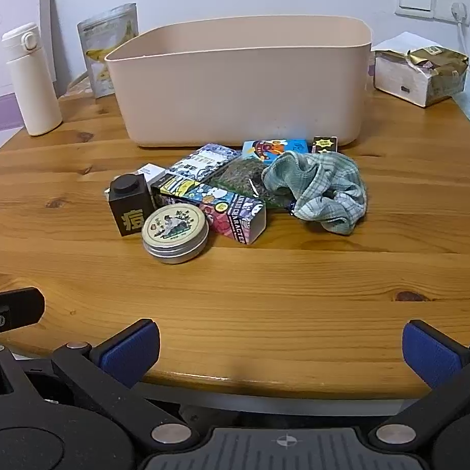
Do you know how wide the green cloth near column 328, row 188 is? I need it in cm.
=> approx. 8.9 centimeters
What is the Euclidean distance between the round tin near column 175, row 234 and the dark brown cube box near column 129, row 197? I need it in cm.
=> approx. 5.5 centimeters
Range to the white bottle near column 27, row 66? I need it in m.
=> approx. 0.431 meters
